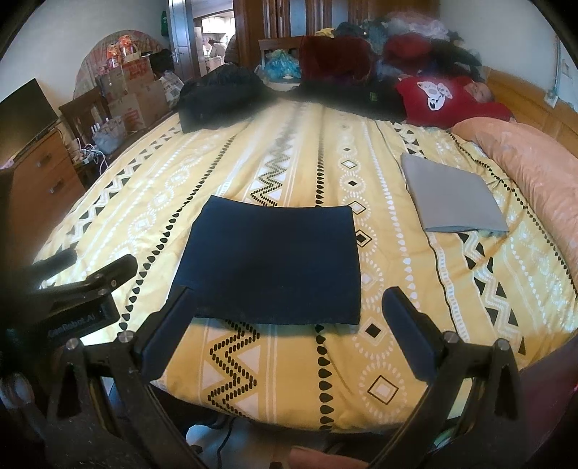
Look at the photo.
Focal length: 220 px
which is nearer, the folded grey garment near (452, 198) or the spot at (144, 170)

the folded grey garment near (452, 198)

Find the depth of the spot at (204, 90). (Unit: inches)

31.2 inches

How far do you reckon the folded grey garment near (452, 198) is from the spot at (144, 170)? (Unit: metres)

0.995 metres

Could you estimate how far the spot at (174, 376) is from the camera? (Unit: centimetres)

25.5 centimetres

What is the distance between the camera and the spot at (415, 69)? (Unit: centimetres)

106.9 centimetres

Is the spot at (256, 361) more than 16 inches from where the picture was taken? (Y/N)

N

